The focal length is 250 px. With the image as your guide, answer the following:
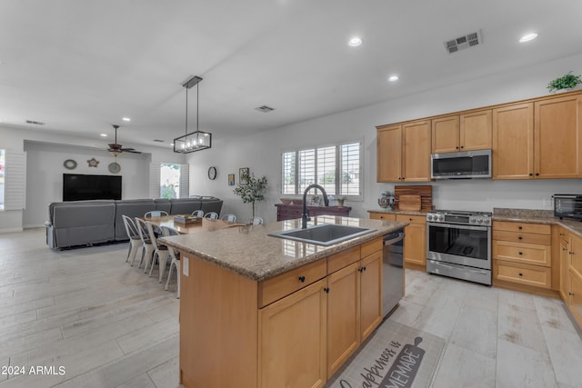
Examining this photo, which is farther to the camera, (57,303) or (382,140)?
(382,140)

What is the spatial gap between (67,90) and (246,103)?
9.79ft

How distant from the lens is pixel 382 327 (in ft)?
7.66

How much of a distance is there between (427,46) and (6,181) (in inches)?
400

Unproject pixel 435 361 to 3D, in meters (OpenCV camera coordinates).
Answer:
(1.08, 1.25, 1.88)

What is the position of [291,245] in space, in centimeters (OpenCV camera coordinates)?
(0, 33, 160)

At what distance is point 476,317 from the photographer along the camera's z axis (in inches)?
98.4

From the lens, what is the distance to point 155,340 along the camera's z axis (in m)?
2.15

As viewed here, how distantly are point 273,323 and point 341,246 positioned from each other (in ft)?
2.07

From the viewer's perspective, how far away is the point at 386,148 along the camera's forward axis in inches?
172

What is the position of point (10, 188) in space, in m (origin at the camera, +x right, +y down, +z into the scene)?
(-7.66, -0.15, 6.88)

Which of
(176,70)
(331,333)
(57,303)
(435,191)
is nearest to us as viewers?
(331,333)

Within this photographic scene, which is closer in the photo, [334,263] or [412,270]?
[334,263]

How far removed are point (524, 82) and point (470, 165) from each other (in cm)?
129

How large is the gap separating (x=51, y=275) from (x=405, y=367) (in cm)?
464

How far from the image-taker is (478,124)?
3.54m

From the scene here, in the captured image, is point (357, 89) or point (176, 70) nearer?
point (176, 70)

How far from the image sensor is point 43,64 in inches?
132

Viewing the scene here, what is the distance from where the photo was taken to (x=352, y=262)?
5.89ft

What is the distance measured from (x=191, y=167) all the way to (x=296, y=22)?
8.70 metres

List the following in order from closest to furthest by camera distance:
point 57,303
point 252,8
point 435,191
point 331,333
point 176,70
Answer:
1. point 331,333
2. point 252,8
3. point 57,303
4. point 176,70
5. point 435,191

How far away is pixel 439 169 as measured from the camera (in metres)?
3.83

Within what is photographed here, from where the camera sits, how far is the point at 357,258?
6.12 feet
